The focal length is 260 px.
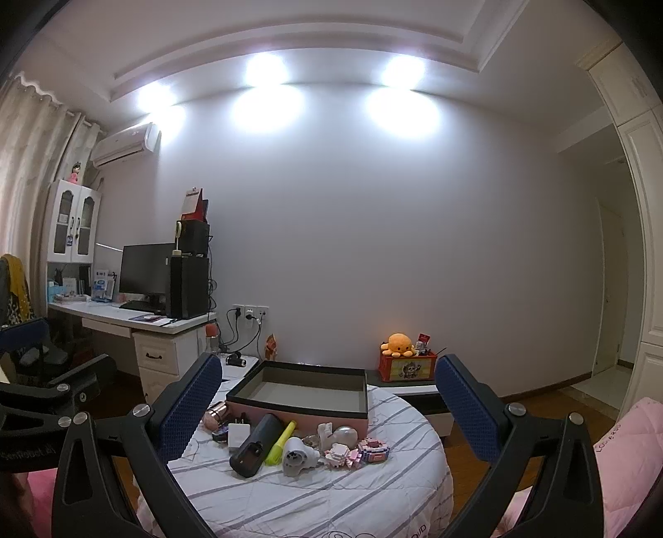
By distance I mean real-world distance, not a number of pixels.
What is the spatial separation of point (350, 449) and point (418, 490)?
14.6cm

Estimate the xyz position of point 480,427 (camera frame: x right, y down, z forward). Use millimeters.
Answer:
(52, 49, 65)

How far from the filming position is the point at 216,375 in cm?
10.1

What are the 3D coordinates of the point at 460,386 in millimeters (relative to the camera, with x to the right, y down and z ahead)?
(51, 39, 83)

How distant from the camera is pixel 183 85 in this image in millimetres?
1374

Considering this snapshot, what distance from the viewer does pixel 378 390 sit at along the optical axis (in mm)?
624

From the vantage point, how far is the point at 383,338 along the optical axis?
1.591m

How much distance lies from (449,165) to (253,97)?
160.5cm

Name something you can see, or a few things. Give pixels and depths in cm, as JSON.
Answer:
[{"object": "pale figurine", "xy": [346, 436], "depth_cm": 37.0}, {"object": "red crate", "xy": [406, 366], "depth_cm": 137.6}, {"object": "orange plush octopus", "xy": [398, 344], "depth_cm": 139.1}]

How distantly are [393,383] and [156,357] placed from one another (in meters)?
1.304

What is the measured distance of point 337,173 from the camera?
5.165ft

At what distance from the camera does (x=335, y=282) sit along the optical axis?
158.6cm

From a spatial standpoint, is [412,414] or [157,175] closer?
[412,414]

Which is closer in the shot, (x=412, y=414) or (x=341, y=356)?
(x=412, y=414)

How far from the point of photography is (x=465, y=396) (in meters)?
0.078

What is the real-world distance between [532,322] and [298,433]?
208.6 cm

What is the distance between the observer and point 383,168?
1.569 meters
